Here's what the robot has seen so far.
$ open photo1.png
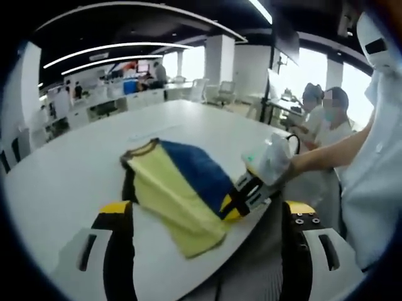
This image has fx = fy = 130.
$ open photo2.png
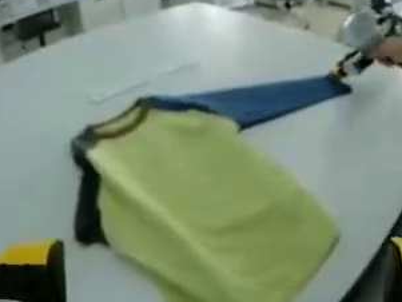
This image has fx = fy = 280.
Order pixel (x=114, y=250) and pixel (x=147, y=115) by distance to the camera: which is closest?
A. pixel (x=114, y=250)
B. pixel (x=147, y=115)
A.
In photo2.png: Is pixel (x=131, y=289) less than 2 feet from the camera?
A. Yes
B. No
A.
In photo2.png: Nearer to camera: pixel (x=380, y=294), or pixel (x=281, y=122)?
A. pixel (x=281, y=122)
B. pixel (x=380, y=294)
B.
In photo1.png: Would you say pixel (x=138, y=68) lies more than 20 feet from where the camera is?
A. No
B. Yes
A.
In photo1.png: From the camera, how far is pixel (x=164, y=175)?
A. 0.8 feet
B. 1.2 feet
B.
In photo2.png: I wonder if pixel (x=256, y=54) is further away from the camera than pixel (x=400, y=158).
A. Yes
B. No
A.
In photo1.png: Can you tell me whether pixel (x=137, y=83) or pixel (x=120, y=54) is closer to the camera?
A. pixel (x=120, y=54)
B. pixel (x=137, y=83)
B.
